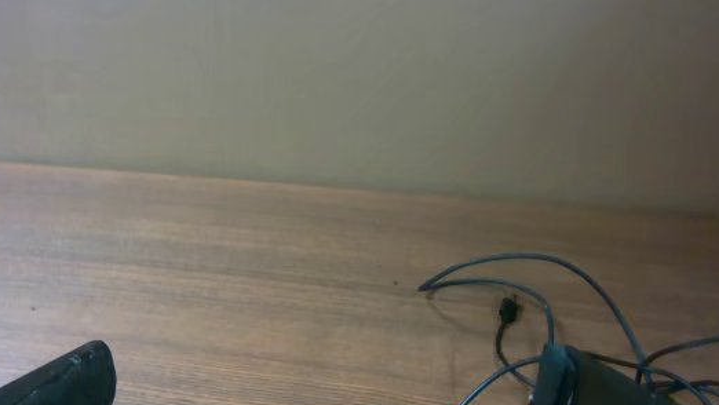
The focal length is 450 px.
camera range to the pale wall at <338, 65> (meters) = 0.578
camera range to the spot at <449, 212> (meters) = 0.586
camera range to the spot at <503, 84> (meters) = 0.582
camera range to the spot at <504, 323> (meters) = 0.397
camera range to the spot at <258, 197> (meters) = 0.592
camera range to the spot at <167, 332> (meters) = 0.354
